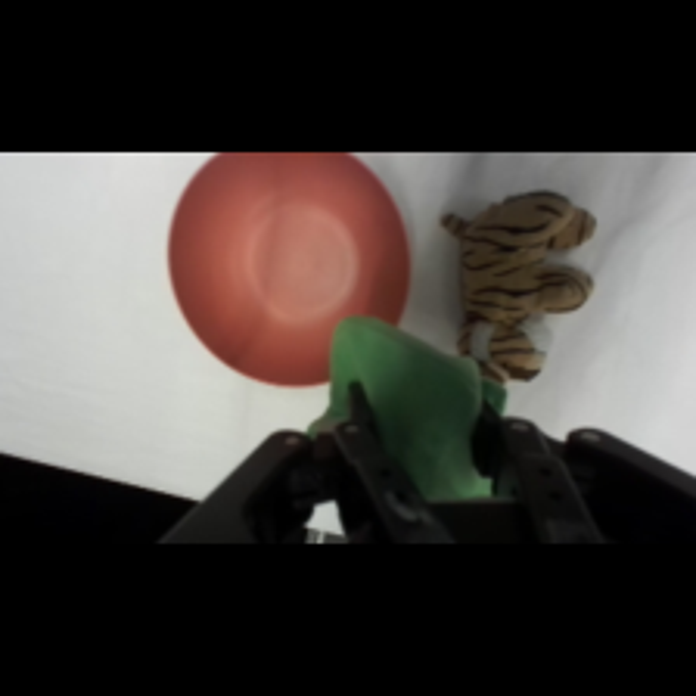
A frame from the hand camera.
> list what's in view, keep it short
red bowl, striped plush toy, green cloth-like item, black gripper, white surface
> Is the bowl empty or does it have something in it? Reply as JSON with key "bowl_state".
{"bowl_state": "empty"}
> Answer this for the image: the pink bowl located at [287, 265] closer to the camera than the striped tiger toy located at [520, 281]? Yes or no?
No
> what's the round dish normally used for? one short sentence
It is normally used for holding or serving food.
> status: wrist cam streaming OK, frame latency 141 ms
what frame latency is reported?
141 ms
